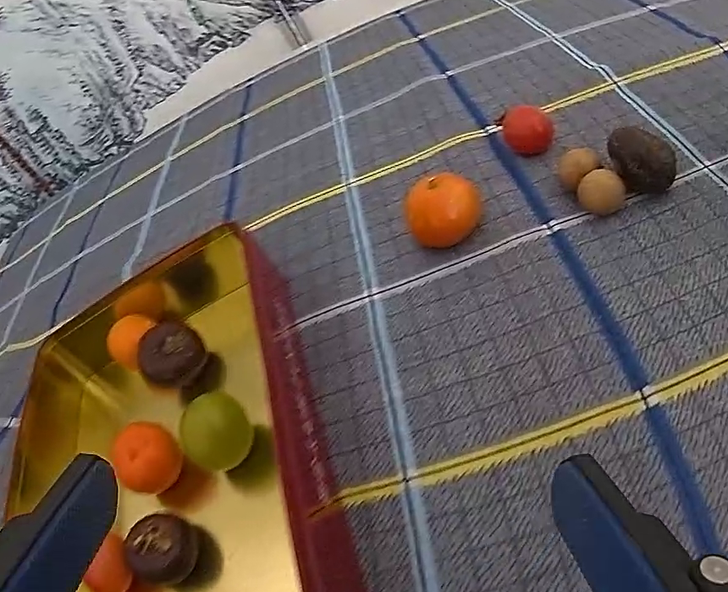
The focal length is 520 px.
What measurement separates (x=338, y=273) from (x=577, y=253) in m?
0.137

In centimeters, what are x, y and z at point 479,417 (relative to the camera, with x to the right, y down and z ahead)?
(4.9, 5.0, 21.0)

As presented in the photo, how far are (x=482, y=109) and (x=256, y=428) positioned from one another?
0.876 feet

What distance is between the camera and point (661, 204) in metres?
0.238

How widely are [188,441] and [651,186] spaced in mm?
261

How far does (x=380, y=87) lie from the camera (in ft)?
1.464

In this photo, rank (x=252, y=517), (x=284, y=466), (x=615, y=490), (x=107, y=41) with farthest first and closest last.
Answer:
(x=107, y=41)
(x=252, y=517)
(x=284, y=466)
(x=615, y=490)

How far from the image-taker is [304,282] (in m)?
0.314

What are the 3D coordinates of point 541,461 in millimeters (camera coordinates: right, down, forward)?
(69, 63, 186)

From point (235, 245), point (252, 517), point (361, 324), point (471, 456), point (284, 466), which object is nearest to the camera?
point (284, 466)

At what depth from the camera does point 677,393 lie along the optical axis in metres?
0.177

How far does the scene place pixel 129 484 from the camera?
0.763 ft

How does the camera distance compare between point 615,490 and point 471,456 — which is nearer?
point 615,490

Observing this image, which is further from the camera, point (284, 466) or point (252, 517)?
point (252, 517)

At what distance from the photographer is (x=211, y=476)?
0.247 m

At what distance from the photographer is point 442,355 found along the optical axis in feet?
0.784

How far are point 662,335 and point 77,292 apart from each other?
0.475m

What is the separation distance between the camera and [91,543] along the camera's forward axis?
0.274 feet

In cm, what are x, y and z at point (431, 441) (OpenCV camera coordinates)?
(2.9, 6.1, 21.3)

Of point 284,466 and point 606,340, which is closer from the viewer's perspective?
point 284,466

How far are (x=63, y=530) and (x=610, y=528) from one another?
96 mm

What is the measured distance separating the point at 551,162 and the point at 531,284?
0.095 meters

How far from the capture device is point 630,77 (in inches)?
12.41
